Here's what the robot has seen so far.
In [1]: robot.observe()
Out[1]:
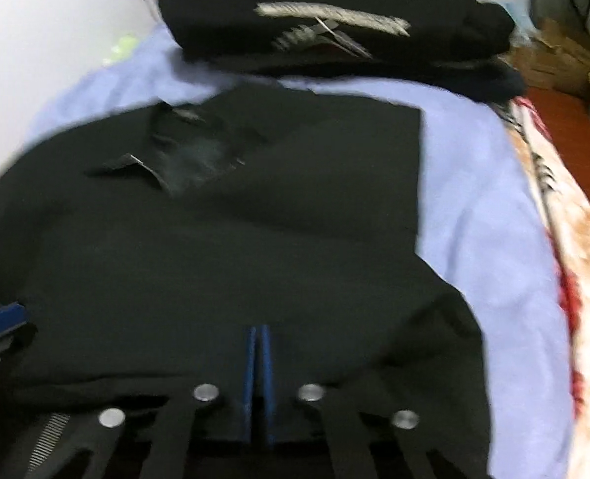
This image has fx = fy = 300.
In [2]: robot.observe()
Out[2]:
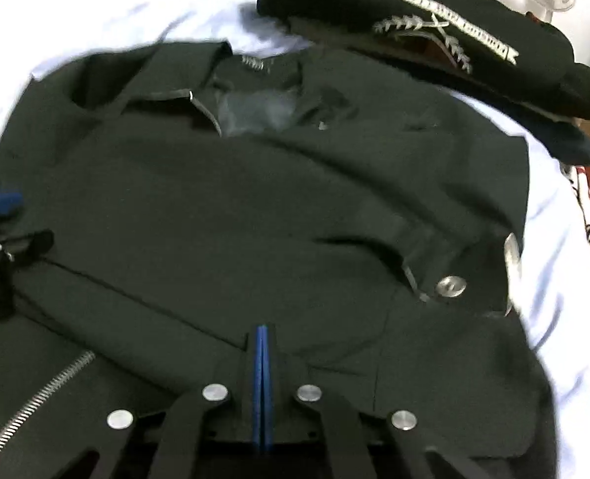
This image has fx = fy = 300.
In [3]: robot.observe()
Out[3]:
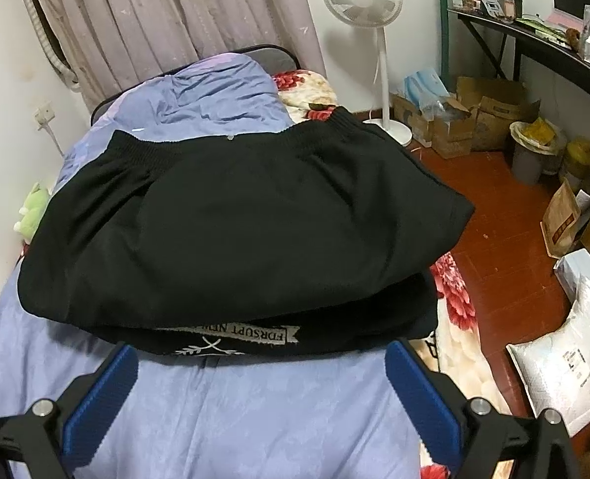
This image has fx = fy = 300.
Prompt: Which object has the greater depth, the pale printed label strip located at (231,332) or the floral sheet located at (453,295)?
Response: The floral sheet.

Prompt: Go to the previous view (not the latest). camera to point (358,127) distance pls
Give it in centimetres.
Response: 20.2 cm.

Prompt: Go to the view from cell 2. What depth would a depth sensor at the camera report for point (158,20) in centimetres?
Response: 31.6 cm.

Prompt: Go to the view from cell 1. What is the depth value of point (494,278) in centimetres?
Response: 17.3 cm.

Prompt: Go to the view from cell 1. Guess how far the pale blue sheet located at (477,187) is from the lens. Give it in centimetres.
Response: 21.2 cm.

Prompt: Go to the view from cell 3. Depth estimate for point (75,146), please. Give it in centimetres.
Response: 91.5 cm.

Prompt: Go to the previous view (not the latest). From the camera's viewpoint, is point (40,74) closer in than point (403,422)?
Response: No.

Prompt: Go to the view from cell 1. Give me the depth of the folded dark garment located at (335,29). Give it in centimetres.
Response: 26.5 cm.

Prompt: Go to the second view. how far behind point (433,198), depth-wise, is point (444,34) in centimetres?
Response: 7.7 cm.

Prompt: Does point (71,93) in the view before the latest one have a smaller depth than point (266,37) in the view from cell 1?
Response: Yes.

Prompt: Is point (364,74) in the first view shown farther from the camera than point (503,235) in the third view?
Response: No.

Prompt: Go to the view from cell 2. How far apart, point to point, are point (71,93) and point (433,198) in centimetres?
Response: 34.0 cm.

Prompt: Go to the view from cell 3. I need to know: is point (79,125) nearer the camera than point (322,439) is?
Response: No.

